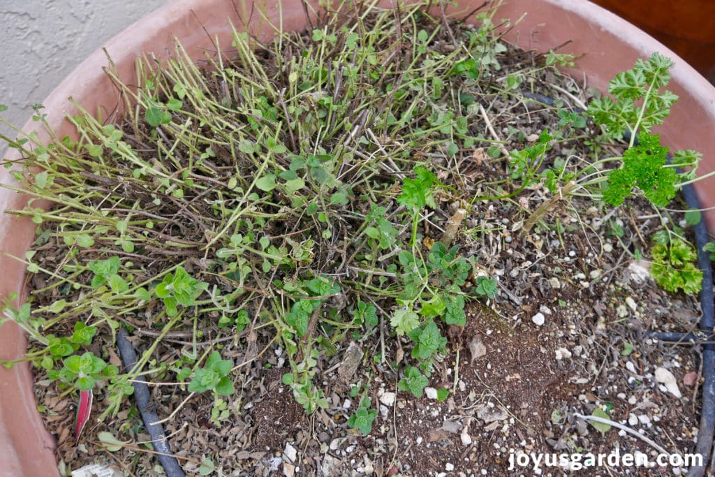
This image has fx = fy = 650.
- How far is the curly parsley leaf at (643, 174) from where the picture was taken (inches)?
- 16.9 in.
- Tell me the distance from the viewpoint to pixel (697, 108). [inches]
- 19.6 in.
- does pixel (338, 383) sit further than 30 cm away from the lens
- Yes.
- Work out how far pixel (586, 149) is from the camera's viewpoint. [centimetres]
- 53.6 cm.
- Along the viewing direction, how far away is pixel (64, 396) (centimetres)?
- 43.2 cm.
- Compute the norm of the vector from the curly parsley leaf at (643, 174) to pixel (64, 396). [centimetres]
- 41.1 cm.
